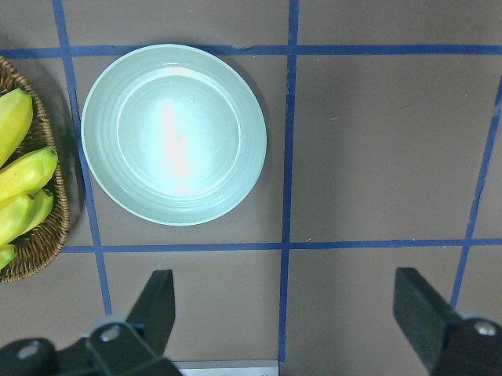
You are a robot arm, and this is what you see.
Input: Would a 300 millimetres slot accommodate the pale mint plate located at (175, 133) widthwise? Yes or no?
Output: yes
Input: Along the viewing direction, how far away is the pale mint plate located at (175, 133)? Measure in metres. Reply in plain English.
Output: In camera coordinates, the pale mint plate located at (175, 133) has a depth of 0.411 metres.
